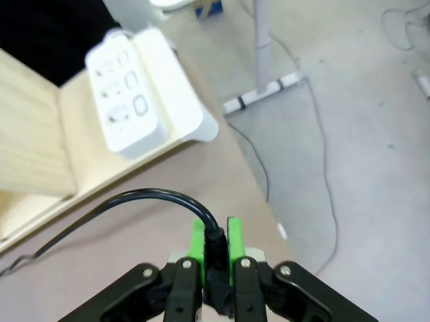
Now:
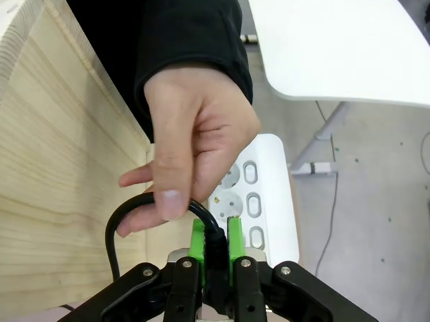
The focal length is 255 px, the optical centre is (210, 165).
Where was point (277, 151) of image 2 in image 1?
[154, 39]
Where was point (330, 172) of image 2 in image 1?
[300, 81]
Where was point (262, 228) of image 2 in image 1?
[144, 95]
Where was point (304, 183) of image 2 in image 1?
[280, 101]
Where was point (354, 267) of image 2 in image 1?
[364, 162]
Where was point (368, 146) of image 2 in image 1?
[327, 44]
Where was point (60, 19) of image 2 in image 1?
out of view
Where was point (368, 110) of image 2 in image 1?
[314, 13]
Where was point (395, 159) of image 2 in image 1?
[360, 46]
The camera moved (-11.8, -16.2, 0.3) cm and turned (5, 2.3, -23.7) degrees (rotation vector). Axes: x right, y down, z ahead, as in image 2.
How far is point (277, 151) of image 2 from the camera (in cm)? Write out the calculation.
Match in image 1: (154, 39)
Lens distortion: too large to triangulate
Depth by eye ≈ 36.2 cm
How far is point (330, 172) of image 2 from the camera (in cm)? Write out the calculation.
Match in image 1: (300, 81)
Lens distortion: too large to triangulate
Depth by eye ≈ 133.3 cm
